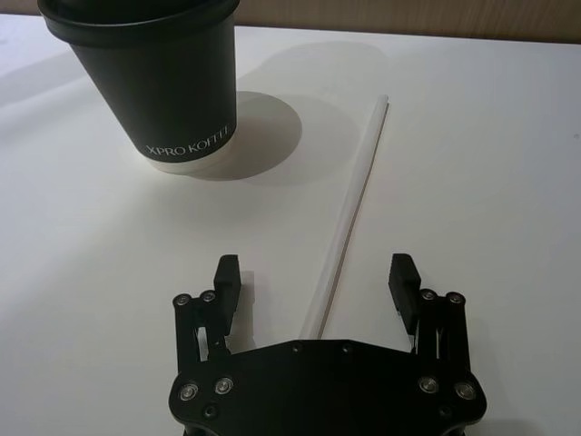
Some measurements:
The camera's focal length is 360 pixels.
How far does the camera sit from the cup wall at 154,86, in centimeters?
About 17.2 centimeters from the camera.
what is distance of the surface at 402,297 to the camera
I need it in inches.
Close to 6.2 inches.
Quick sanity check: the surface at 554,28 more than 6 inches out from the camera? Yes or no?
Yes.
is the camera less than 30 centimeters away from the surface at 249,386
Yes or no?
Yes.
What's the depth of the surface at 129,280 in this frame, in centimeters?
Approximately 18.3 centimeters.
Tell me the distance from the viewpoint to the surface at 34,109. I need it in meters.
Its depth is about 0.277 meters.
